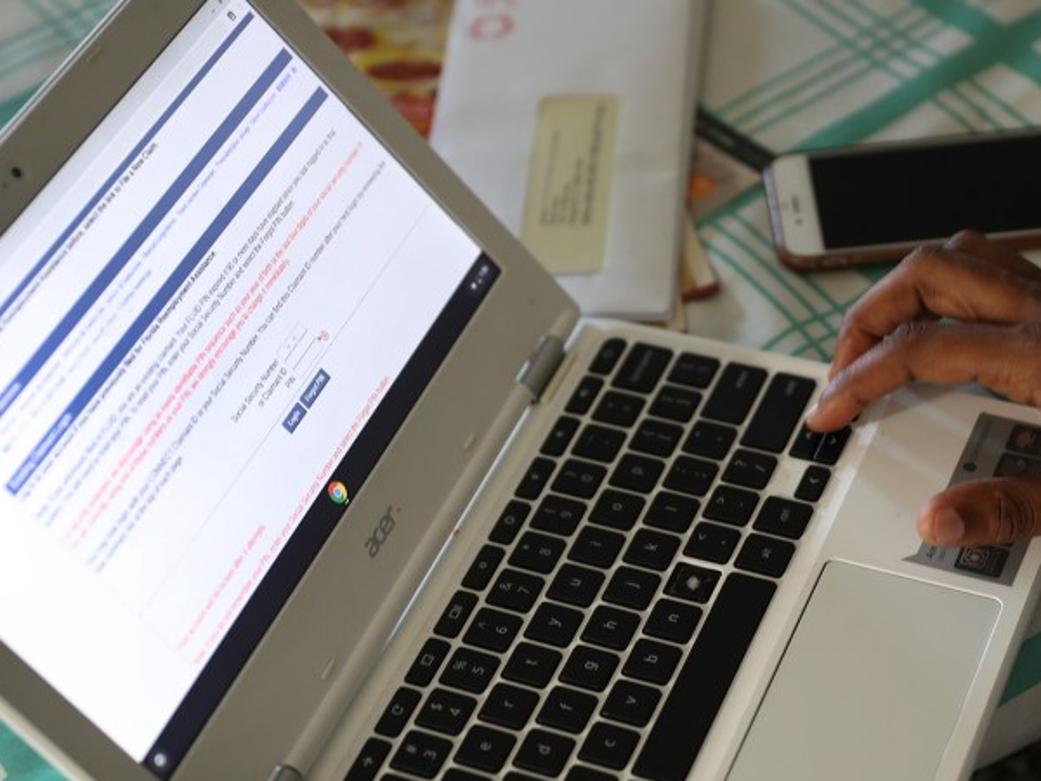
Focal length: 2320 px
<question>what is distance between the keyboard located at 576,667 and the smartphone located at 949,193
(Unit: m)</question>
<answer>0.288 meters</answer>
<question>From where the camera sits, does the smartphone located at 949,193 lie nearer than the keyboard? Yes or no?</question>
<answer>no</answer>
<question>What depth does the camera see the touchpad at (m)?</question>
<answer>0.792 meters</answer>
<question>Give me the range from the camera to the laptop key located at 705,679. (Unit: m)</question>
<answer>0.810 meters</answer>
